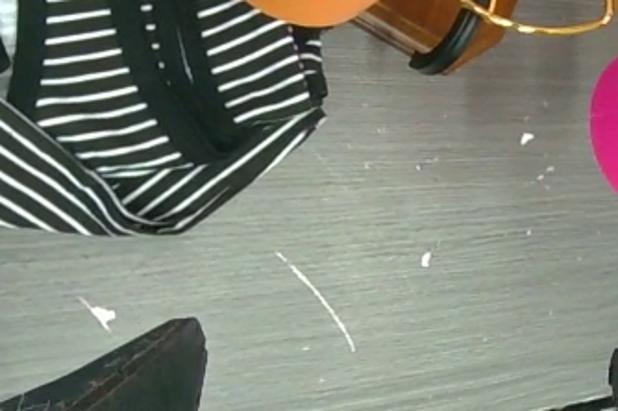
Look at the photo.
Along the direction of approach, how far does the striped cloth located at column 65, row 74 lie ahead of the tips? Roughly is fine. 19cm or so.
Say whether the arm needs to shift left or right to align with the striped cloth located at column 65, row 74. The answer is left.
